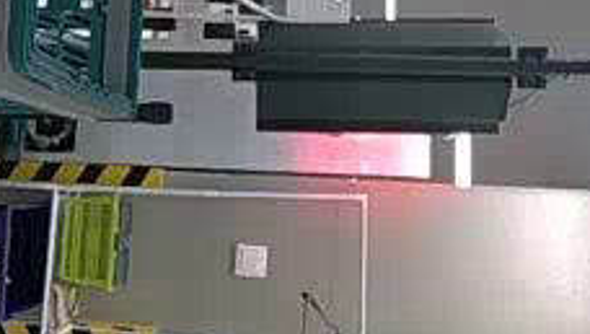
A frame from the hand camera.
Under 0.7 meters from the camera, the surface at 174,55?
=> no
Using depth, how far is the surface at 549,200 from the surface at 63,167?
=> 1.97 meters
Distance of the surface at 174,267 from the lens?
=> 2.28 meters
